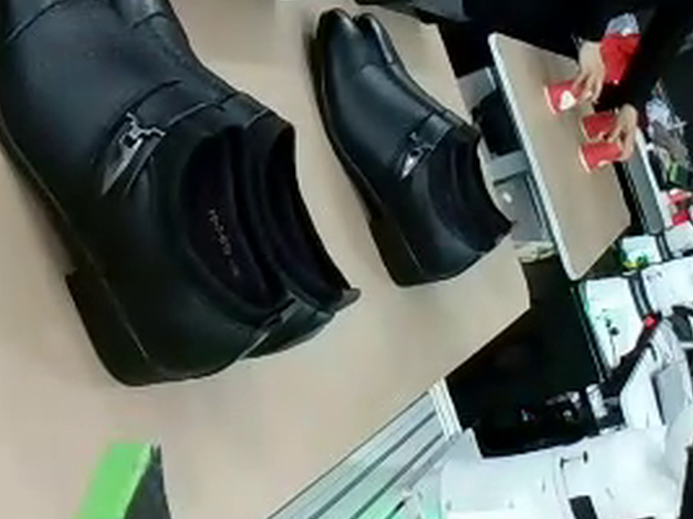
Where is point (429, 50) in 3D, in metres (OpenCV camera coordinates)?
(0.106, -0.270, 1.195)

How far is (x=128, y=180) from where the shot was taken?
446mm

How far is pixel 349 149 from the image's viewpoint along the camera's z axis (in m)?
0.838

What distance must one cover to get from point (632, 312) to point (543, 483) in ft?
4.510

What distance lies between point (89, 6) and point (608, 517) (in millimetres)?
837

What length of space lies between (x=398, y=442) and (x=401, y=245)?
0.324m

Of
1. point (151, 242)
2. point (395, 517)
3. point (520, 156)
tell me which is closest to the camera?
point (151, 242)

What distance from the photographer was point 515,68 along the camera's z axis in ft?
7.576

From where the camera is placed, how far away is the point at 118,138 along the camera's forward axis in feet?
1.474

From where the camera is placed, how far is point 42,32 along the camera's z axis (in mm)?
459

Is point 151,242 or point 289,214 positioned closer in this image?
point 151,242

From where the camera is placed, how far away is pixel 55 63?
45.6cm

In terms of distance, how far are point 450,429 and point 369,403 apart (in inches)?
20.08

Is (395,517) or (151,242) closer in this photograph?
(151,242)

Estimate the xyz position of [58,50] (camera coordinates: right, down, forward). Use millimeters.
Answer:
(-148, -104, 458)

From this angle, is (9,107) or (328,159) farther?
(328,159)

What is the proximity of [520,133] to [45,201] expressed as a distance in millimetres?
1795

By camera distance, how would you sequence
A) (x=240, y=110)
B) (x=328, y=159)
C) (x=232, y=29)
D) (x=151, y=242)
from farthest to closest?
1. (x=328, y=159)
2. (x=232, y=29)
3. (x=240, y=110)
4. (x=151, y=242)

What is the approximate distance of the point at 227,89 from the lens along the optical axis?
52.4cm

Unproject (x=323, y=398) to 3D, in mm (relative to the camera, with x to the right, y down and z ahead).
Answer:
(-18, 102, 690)

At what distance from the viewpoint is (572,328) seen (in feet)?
7.232

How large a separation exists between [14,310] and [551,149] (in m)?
2.066

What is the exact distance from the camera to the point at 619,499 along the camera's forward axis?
1036mm
